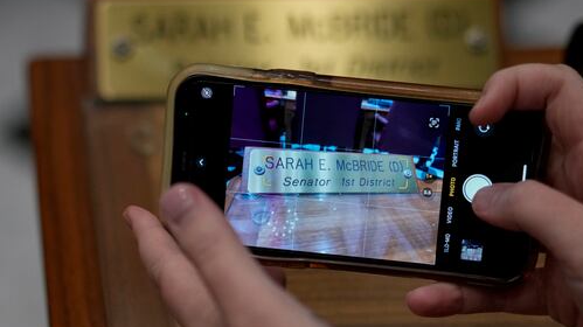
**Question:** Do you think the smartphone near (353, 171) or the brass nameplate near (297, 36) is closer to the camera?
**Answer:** smartphone

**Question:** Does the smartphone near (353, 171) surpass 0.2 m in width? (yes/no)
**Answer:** No.

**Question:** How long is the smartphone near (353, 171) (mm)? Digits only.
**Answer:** 161

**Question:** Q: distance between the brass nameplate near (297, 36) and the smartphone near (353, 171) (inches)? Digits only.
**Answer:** 6.9

